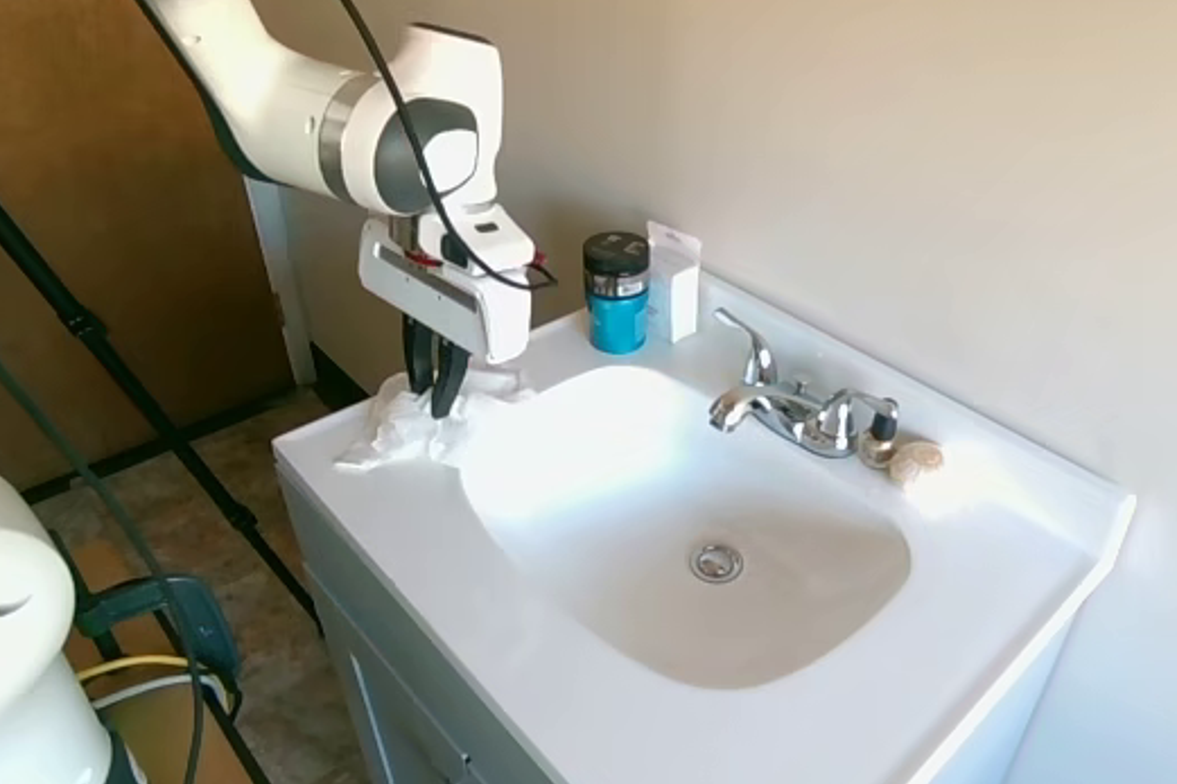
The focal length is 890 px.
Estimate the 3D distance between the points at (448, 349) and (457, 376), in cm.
3.1
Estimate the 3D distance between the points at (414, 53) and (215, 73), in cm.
13.4
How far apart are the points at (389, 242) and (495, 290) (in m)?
0.141
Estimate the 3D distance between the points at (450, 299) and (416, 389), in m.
0.131
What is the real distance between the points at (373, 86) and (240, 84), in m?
0.091
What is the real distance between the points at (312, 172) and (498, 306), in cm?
17.1
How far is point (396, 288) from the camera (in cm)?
80.8
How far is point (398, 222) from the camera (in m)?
0.735
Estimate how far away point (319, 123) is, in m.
0.615
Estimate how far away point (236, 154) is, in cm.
65.0
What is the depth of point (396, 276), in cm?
80.4
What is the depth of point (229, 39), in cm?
58.9
